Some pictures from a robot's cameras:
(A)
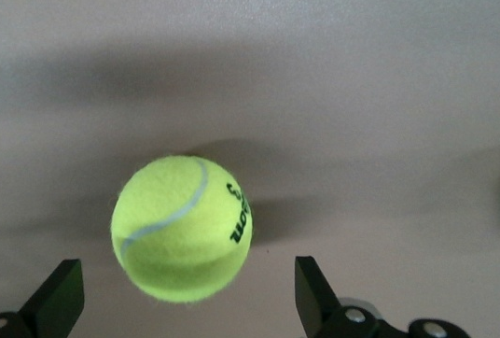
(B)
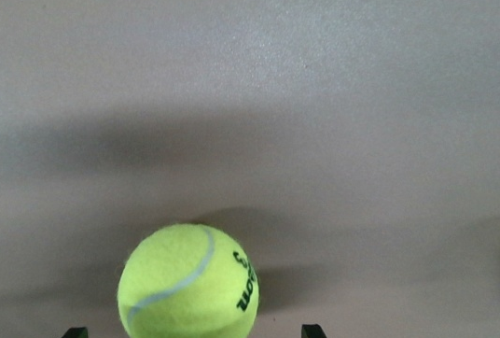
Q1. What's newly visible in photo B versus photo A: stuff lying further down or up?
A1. up

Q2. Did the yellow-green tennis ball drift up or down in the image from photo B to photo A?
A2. up

